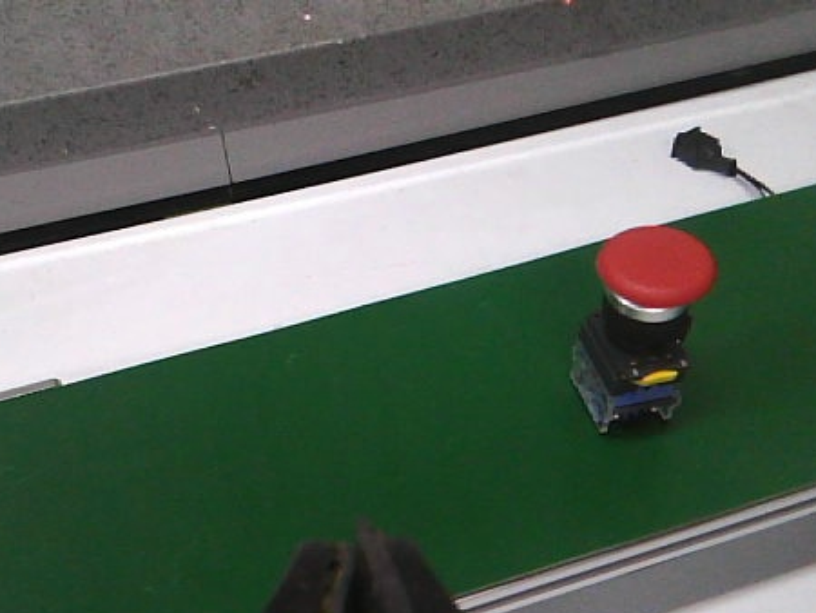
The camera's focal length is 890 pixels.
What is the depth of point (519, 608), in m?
0.326
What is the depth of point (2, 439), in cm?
36.5
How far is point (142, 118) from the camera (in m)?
0.503
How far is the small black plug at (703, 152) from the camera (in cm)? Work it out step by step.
Physical size ≈ 4.0 cm
Edges: (677, 137), (736, 171)
Size in the image = √((736 − 677)² + (171 − 137)²) = 68 px
Depth = focal length × physical size / size in the image = 890 × 4.0 / 68 = 52.4 cm
